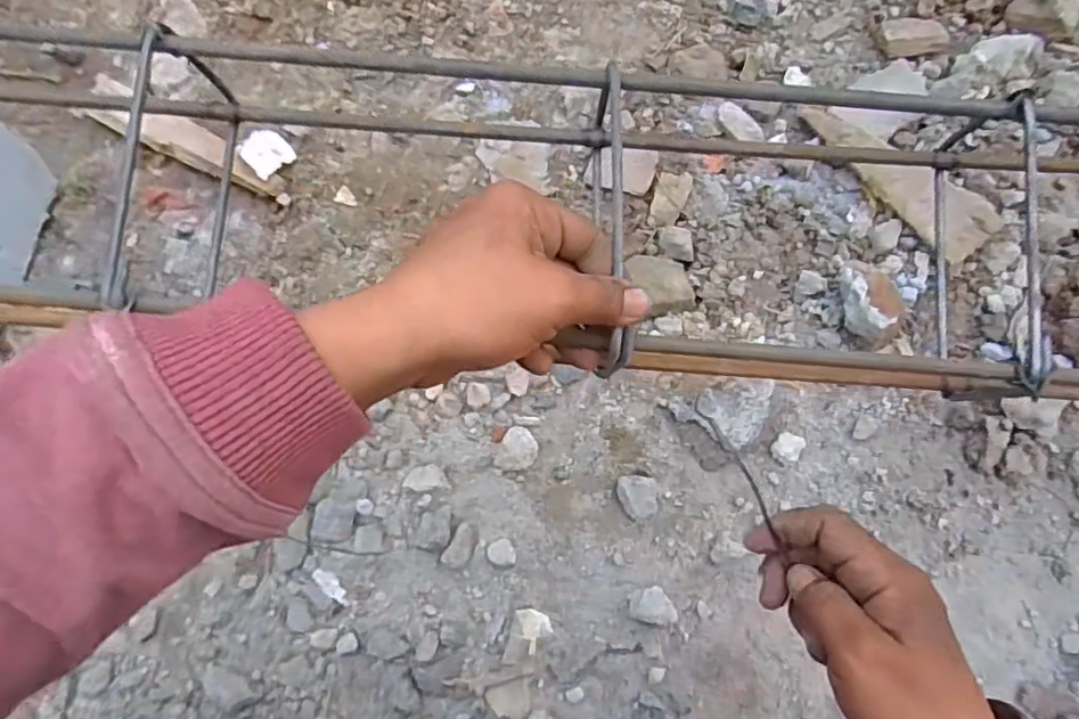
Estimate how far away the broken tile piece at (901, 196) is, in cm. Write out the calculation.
Endpoints: (803, 107), (981, 247)
Physical size ≈ 19.3 cm
Apparent size = √((981 − 803)² + (247 − 107)²) = 226 px
Focal length ≈ 670 px
Distance from the camera = focal length × physical size / apparent size = 670 × 19.3 / 226 = 57.2 cm
